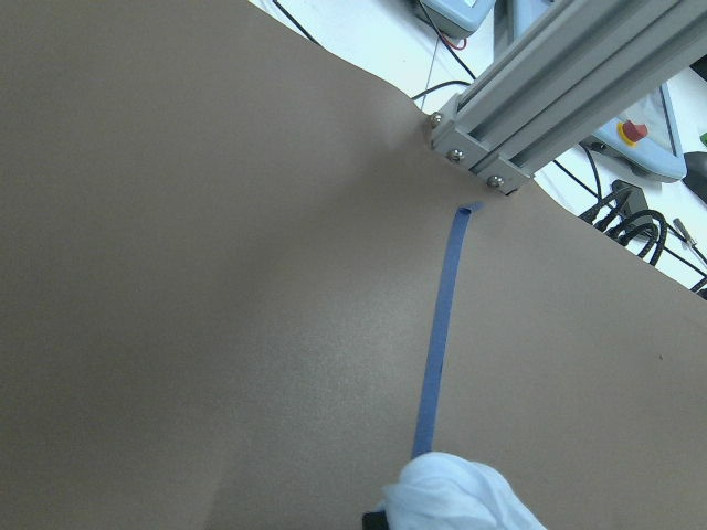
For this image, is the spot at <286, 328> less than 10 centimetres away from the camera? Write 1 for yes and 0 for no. 0
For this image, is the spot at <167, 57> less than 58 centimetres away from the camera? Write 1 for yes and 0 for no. 1
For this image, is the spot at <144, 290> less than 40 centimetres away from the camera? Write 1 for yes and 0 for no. 1
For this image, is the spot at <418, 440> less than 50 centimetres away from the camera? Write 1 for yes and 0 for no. 1
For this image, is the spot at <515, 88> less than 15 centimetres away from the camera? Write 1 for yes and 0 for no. 0
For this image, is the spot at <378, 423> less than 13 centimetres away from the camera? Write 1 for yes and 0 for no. 0
